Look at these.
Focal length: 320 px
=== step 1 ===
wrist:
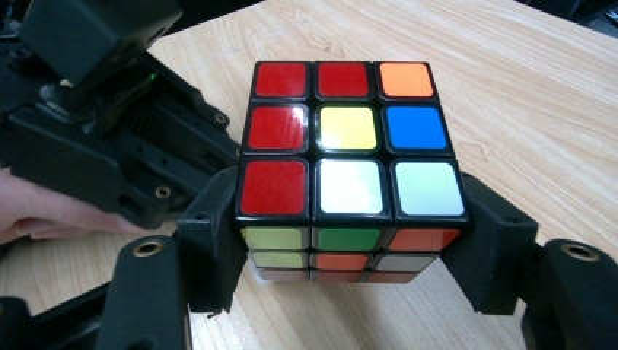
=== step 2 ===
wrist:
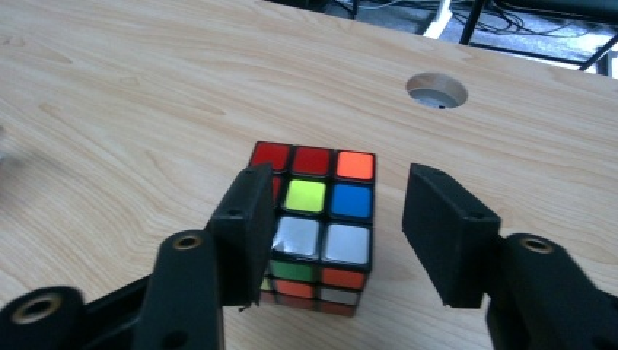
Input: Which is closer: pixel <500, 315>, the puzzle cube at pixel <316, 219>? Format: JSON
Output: {"value": "pixel <500, 315>"}
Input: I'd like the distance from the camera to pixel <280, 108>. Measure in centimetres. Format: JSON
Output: {"value_cm": 25}
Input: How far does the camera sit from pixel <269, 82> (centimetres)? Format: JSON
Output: {"value_cm": 27}
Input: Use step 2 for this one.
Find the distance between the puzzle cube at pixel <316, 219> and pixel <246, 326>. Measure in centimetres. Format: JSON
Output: {"value_cm": 7}
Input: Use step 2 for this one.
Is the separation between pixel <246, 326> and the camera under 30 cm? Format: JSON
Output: {"value": true}
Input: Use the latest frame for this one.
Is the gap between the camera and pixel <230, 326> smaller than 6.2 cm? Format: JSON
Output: {"value": false}
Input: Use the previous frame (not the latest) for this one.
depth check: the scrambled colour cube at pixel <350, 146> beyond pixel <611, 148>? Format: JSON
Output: {"value": false}
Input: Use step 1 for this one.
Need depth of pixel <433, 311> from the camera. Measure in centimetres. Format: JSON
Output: {"value_cm": 15}
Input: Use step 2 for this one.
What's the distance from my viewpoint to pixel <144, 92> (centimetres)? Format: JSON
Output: {"value_cm": 27}
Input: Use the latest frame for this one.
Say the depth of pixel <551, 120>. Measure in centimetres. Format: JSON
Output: {"value_cm": 24}
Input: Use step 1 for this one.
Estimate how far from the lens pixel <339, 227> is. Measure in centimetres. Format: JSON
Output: {"value_cm": 7}
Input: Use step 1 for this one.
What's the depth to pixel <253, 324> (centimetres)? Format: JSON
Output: {"value_cm": 16}
